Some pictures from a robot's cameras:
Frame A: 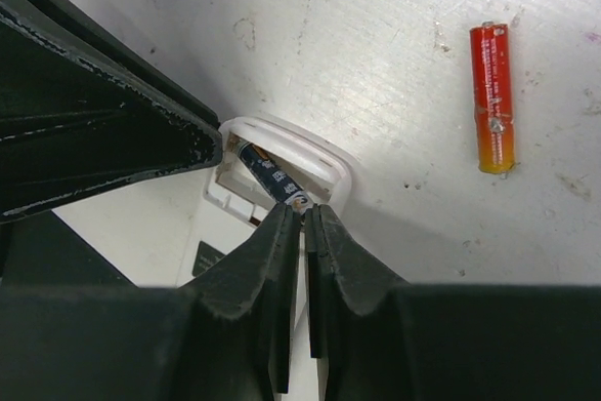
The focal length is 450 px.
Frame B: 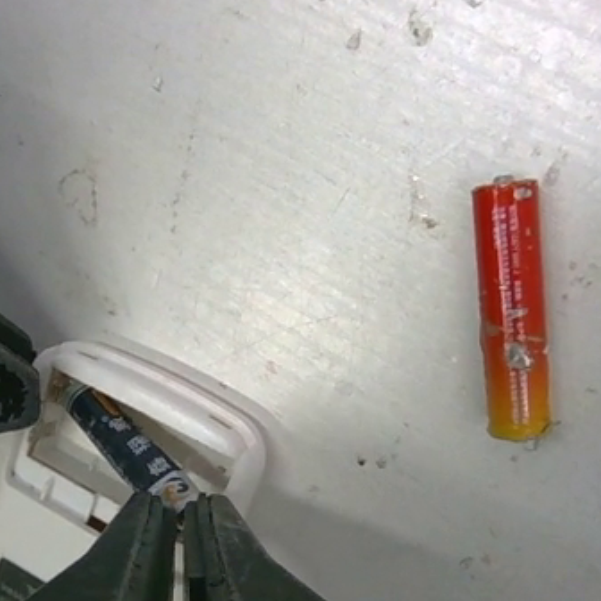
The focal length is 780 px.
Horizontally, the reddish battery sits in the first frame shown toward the right.
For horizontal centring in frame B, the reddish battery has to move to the left.
